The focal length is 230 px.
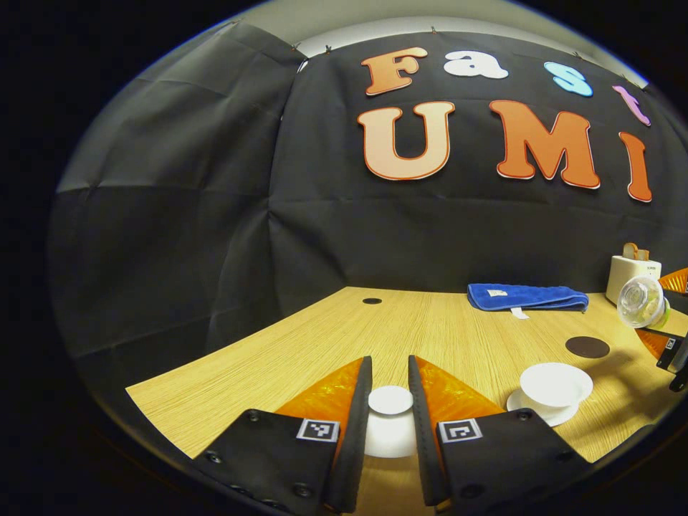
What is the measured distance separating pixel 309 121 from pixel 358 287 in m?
0.742

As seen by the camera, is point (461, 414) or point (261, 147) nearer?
point (461, 414)

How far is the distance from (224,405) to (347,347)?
24.3 cm

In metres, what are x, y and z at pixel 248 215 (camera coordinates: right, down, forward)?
(-0.308, -0.151, 0.676)

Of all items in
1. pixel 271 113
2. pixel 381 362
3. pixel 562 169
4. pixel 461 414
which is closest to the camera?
pixel 461 414

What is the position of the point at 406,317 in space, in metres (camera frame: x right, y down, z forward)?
(0.145, 0.160, 0.513)

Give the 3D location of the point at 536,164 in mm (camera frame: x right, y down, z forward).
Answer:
(539, -323, 438)

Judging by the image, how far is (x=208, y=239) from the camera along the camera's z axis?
1.792 ft

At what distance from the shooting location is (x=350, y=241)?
78.9 cm

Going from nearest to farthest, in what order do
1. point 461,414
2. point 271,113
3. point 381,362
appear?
1. point 461,414
2. point 381,362
3. point 271,113

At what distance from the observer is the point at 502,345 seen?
31.7cm

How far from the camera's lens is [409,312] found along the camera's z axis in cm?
54.3

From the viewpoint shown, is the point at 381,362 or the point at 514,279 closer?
the point at 381,362

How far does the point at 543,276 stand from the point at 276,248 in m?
0.897

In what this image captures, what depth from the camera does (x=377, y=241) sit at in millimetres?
744

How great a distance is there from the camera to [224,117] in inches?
19.47

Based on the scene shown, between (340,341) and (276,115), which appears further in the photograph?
(276,115)

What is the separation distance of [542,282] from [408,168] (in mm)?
596

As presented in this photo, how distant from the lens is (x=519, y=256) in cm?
53.2

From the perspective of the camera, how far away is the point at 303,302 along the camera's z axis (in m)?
0.838

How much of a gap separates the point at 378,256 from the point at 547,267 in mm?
559

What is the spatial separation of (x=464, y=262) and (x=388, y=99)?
27.69 inches

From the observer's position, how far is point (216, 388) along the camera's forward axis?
0.223 meters
